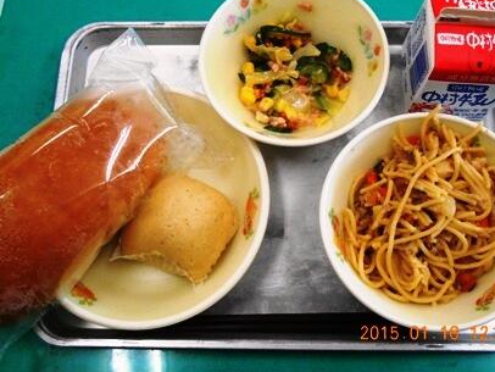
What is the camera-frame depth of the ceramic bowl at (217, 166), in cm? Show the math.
Edge pixels: (204, 100), (85, 320)
Real size across the line of sight ≈ 17.0 cm
Apparent size = √((204 - 85)² + (320 - 100)²) = 250 px
Focal length ≈ 650 px
Distance from the camera = focal length · real size / apparent size = 650 · 17.0 / 250 = 44.2 cm
